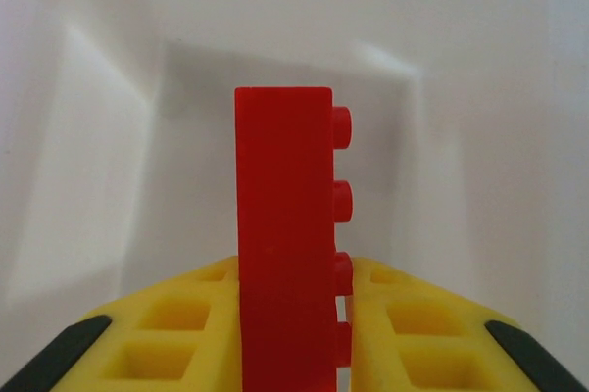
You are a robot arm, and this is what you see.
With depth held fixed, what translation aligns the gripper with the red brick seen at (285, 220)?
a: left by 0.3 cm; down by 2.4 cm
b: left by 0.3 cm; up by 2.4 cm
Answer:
b
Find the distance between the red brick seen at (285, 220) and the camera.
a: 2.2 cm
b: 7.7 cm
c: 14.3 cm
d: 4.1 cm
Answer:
b
